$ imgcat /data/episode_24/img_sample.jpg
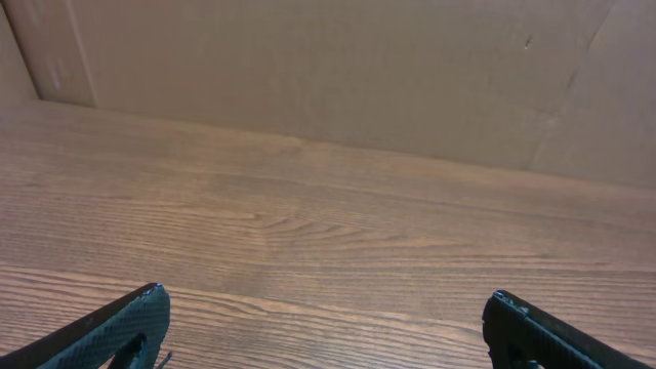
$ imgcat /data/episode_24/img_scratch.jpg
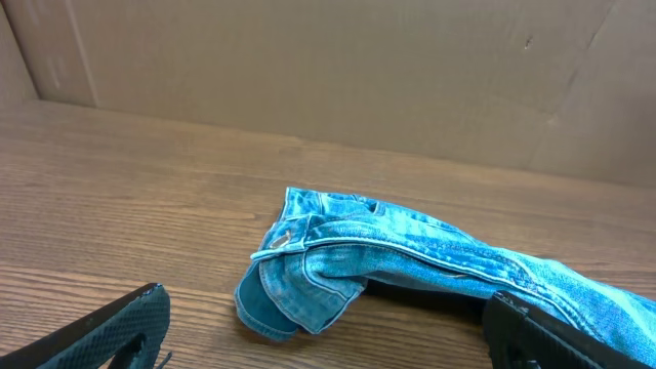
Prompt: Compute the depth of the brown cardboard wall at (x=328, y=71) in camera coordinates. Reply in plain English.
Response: I'd say 548 mm.

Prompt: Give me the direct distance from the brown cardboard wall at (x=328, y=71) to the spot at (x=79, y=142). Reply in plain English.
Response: I get 397 mm.

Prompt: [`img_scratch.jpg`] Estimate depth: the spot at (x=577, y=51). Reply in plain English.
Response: It's roughly 519 mm from the lens.

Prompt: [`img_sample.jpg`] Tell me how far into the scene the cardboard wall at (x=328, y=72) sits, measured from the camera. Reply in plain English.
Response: Its depth is about 549 mm.

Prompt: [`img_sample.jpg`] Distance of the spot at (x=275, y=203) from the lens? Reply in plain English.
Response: Estimated at 428 mm.

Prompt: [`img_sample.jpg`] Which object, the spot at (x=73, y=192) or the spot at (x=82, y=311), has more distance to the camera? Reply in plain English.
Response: The spot at (x=73, y=192) is deeper.

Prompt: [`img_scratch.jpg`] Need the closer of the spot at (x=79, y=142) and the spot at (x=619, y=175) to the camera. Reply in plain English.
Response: The spot at (x=79, y=142) is nearer the lens.

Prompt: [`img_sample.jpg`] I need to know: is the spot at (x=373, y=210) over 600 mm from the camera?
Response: No.

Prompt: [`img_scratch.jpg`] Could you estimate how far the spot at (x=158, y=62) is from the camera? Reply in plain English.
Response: 554 mm.

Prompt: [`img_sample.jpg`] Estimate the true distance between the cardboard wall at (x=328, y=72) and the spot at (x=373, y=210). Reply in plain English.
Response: roughly 251 mm

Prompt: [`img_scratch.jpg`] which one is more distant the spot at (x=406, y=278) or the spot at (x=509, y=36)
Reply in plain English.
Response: Farther: the spot at (x=509, y=36)

